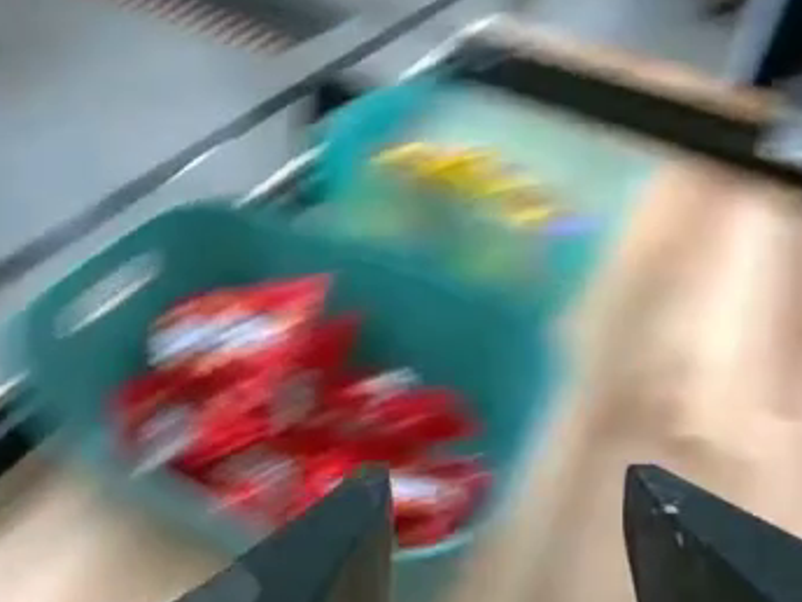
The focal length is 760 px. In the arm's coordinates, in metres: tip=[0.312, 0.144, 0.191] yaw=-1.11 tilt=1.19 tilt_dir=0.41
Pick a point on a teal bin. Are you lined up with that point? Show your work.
Teal bin: pixel (444, 330)
Where the gripper would land if lowered vertically: below the image
Gap right in the image ~ 0.007 m
Gap up in the image ~ 0.211 m
Image right, in the arm's axes = (cos(yaw), sin(yaw)) = (cos(-1.11), sin(-1.11)) = (0.445, -0.896)
Image up, in the arm's axes = (-sin(yaw), cos(yaw)) = (0.896, 0.445)
Move = gap right * image right + gap up * image up = 0.007 * (0.445, -0.896) + 0.211 * (0.896, 0.445) = (0.192, 0.088) m
New position = tip + move = (0.312, 0.144) + (0.192, 0.088) = (0.504, 0.232) m
Length of the move = sqrt(0.192**2 + 0.088**2) = 0.211 m
Lined up (within 0.02 m)? 0.211 >= 0.02, so no
